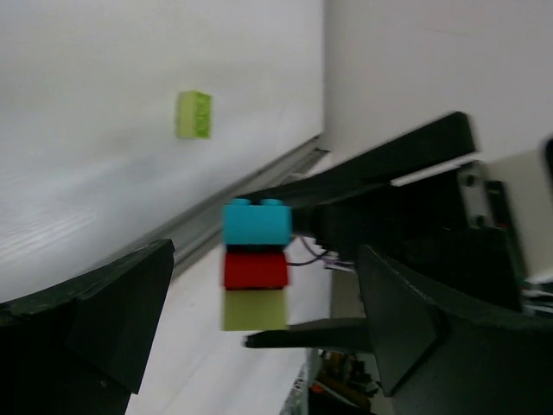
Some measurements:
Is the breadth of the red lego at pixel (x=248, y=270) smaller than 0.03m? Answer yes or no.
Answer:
Yes.
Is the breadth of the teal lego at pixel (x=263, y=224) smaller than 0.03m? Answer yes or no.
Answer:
Yes.
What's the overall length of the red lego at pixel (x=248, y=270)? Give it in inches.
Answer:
1.2
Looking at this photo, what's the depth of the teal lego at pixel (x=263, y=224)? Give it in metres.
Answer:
0.161
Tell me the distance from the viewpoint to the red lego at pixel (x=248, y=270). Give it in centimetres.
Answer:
16.5
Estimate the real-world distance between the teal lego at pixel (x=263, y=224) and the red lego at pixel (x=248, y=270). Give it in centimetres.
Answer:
2.4
